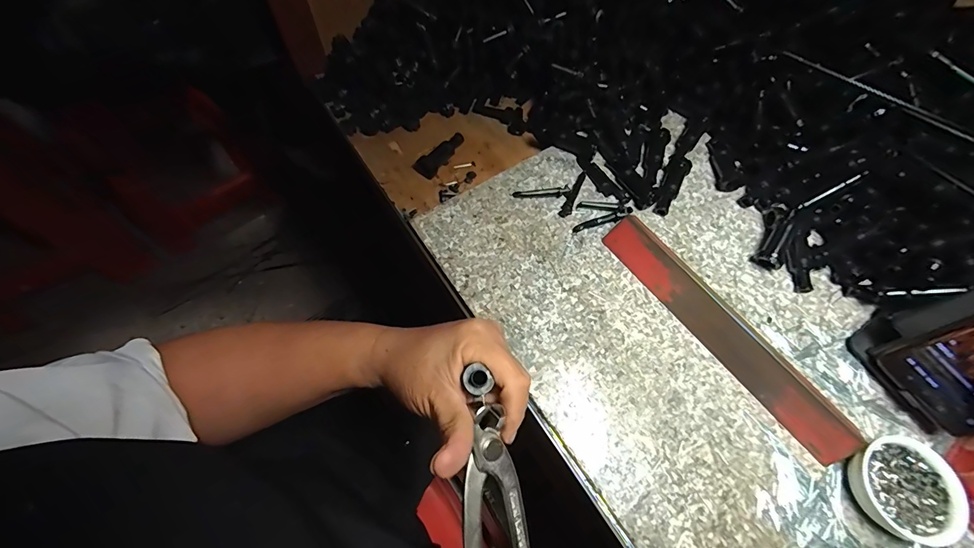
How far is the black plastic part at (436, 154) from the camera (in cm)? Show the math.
Edge pixels: (461, 133), (420, 174)
True size ≈ 6.6 cm
Size in the image = √((461 − 420)² + (174 − 133)²) = 58 px
Focal length ≈ 410 px
Depth = focal length × true size / size in the image = 410 × 6.6 / 58 = 46.7 cm
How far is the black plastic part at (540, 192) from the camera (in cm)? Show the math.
Edge pixels: (512, 196), (570, 189)
True size ≈ 6.0 cm
Size in the image = √((570 − 512)² + (196 − 189)²) = 58 px
Depth = focal length × true size / size in the image = 410 × 6.0 / 58 = 42.4 cm
